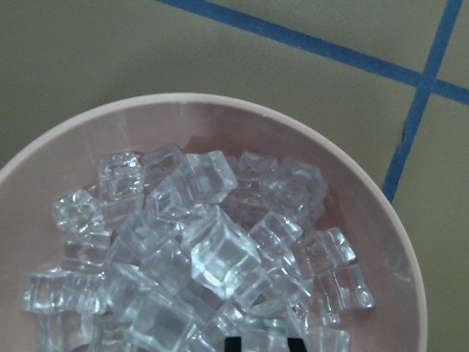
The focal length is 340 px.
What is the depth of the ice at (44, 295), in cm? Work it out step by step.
Real size ≈ 2.2 cm
Opposite edges: (43, 313), (46, 272)
Apparent size = √((46 − 43)² + (313 − 272)²) = 41 px
Distance = focal length × real size ÷ apparent size = 340 × 2.2 ÷ 41 = 18.2 cm
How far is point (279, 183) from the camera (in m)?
0.17
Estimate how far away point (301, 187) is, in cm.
17.2
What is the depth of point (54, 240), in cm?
18.5
